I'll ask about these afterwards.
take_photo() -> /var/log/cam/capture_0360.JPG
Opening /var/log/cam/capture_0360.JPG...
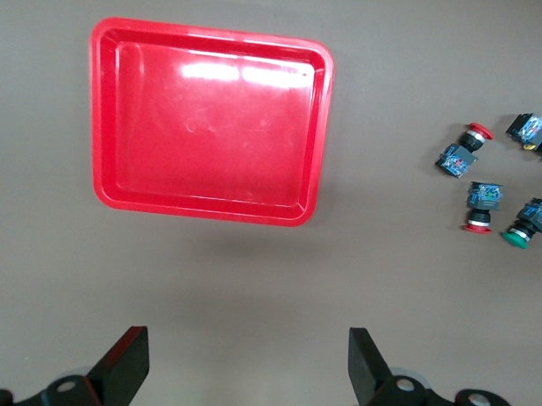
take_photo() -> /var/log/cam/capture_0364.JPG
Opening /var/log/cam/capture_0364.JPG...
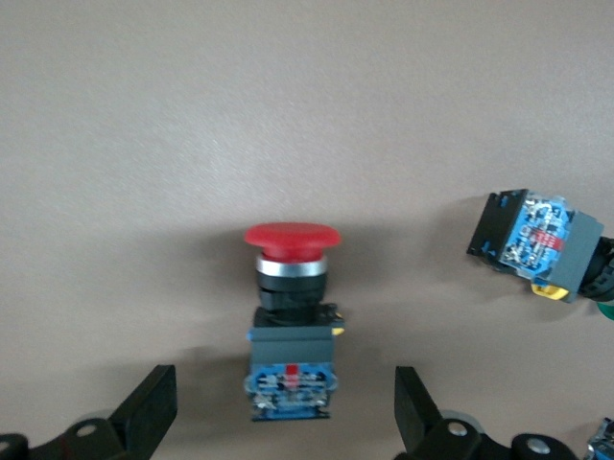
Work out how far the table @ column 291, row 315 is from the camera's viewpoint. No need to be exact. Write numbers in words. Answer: fifteen centimetres
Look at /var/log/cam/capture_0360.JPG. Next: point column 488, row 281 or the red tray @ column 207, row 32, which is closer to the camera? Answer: the red tray @ column 207, row 32
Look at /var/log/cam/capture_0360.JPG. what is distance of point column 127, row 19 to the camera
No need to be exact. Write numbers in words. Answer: forty-five centimetres
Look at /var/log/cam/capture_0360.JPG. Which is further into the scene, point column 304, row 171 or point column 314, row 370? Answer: point column 314, row 370
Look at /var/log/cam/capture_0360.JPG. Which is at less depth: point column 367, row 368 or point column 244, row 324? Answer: point column 367, row 368
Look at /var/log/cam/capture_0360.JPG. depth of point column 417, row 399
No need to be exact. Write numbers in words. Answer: ten centimetres
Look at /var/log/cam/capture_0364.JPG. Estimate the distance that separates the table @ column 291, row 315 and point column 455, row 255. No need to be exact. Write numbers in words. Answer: nine centimetres
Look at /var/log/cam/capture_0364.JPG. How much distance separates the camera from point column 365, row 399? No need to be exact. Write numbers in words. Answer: eighteen centimetres
